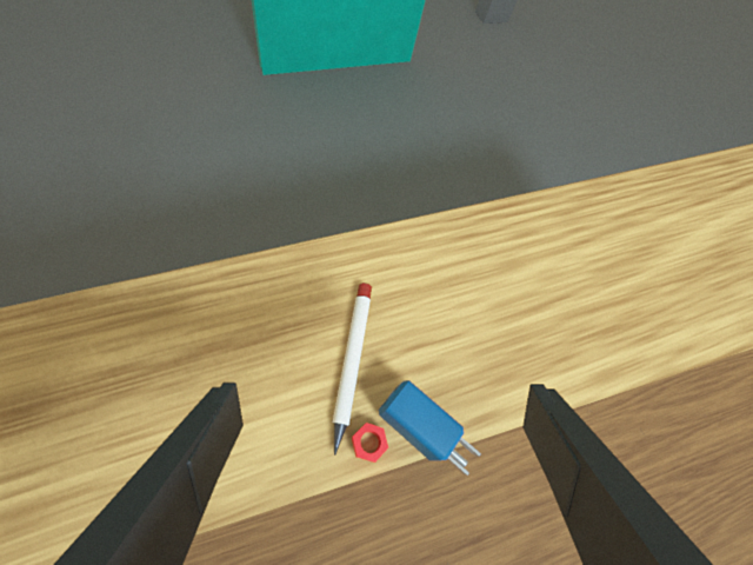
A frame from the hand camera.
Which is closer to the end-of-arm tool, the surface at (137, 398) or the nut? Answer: The nut.
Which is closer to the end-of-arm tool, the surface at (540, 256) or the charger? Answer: The charger.
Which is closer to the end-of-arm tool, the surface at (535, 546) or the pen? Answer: The pen.
